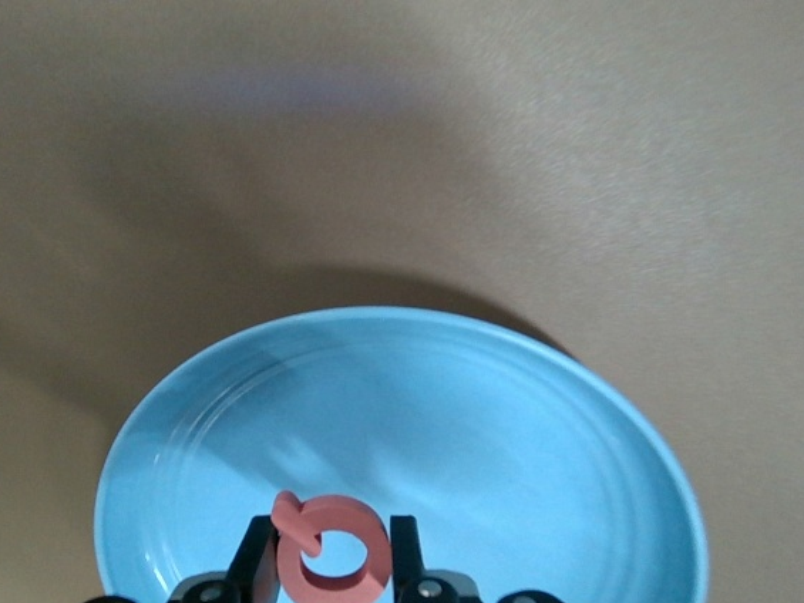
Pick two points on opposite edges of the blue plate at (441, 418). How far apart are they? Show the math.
Real size: about 16.9 cm
Opposite edges: (116, 440), (698, 511)
Apparent size = sqrt((698 - 116)^2 + (511 - 440)^2) = 586 px
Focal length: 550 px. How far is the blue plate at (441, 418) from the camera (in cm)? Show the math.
Depth = focal length * real size / apparent size = 550 * 16.9 / 586 = 15.9 cm
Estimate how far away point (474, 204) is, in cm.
15.4
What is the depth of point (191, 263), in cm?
16.9
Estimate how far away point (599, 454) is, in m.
0.170
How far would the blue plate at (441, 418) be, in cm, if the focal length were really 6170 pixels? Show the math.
Depth = focal length * real size / apparent size = 6170 * 16.9 / 586 = 177.9 cm
